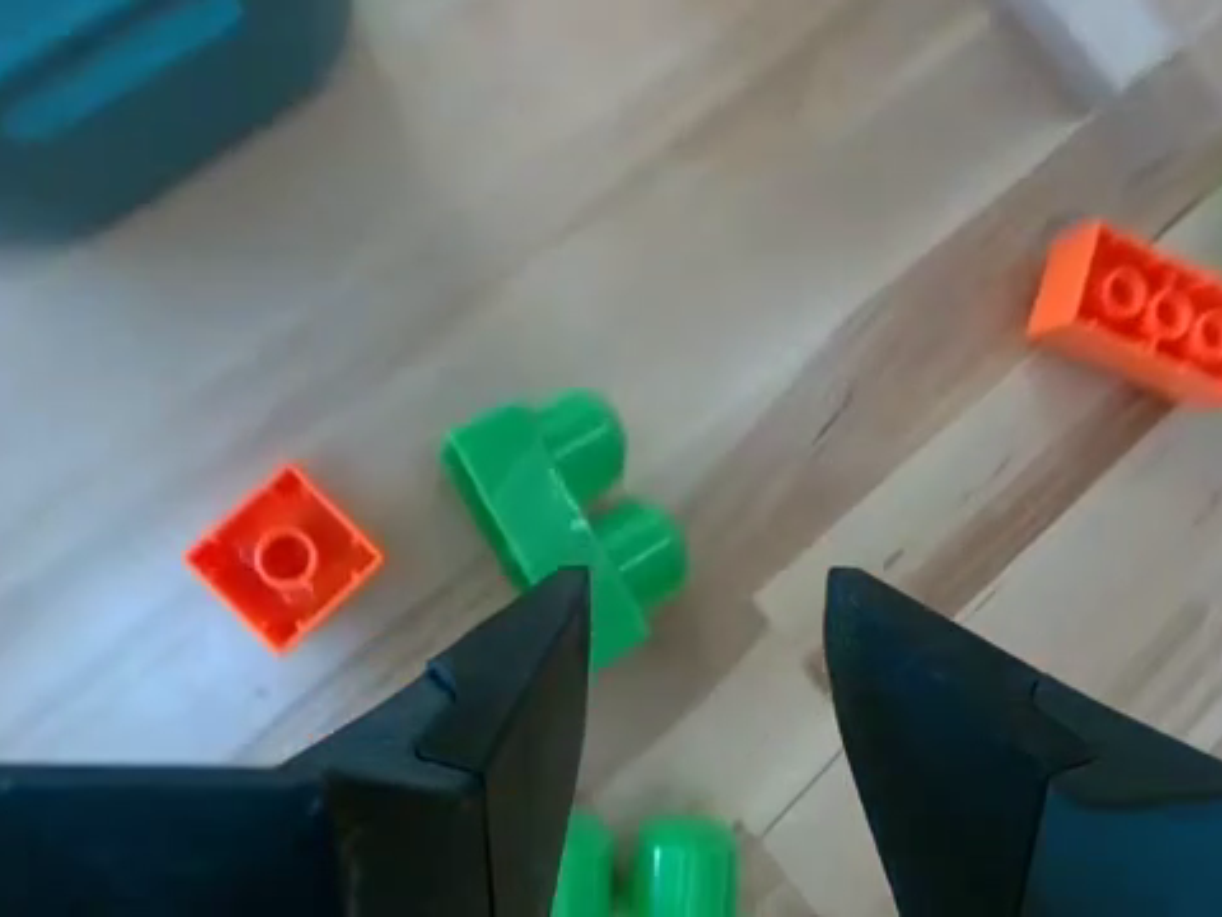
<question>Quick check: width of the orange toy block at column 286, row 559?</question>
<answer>3.1 cm</answer>
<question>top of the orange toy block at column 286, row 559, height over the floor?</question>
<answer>2.0 cm</answer>
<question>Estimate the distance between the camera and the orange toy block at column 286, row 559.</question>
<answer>18.8 cm</answer>
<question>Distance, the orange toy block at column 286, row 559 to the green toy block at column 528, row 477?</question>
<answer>5.8 cm</answer>
